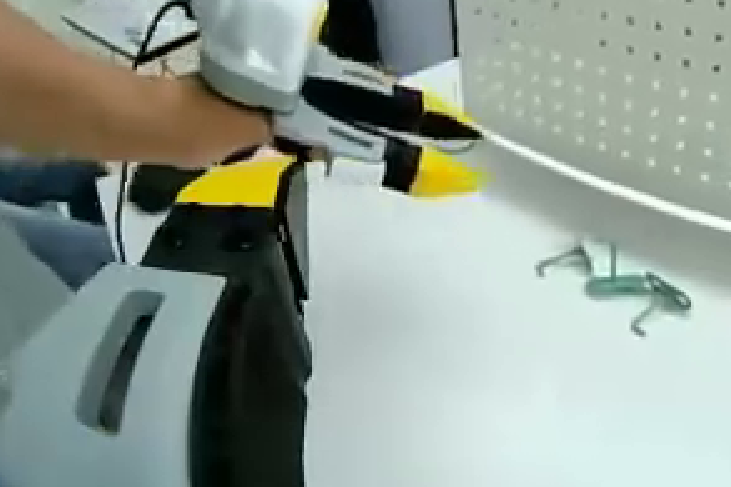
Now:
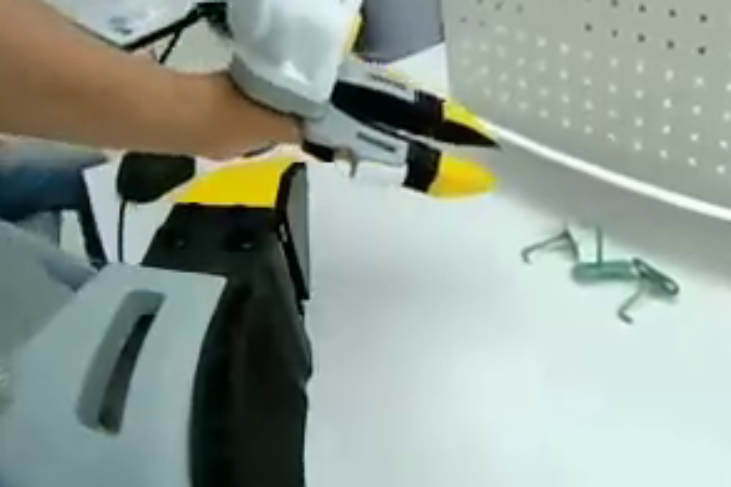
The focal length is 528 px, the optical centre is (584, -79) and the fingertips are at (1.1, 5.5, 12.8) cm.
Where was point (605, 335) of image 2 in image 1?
[616, 348]
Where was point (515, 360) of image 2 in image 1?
[528, 373]
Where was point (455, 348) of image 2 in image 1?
[467, 361]
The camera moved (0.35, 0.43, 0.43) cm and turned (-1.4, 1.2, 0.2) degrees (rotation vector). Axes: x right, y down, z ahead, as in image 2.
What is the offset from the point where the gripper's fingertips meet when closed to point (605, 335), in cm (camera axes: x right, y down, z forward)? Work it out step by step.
Match in image 1: (616, 348)
Lens distortion: too large to triangulate
Depth ≈ 26.8 cm
Right of the camera ≈ 1.3 cm
Down from the camera ≈ 27.2 cm
Offset = (right, down, depth) - fingertips = (1.3, 27.2, 26.8) - (1.1, 5.5, 12.8) = (0.2, 21.7, 14.0) cm
Between the fingers? no
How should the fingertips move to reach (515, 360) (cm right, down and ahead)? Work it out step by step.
Match in image 1: (528, 373)
Lens distortion: too large to triangulate
Depth ≈ 24.4 cm
Right of the camera ≈ -4.4 cm
Down from the camera ≈ 27.6 cm
Offset = (right, down, depth) - fingertips = (-4.4, 27.6, 24.4) - (1.1, 5.5, 12.8) = (-5.5, 22.1, 11.6) cm
Between the fingers? no
